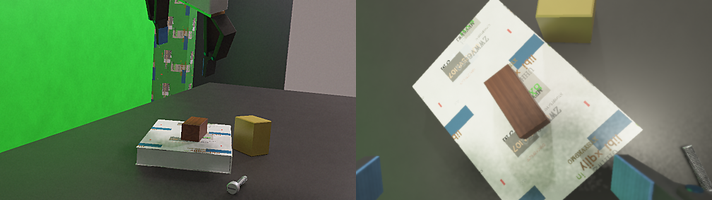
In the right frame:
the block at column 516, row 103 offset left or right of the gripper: 17mm right
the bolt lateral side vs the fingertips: right
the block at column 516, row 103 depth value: 225mm
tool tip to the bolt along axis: 89mm
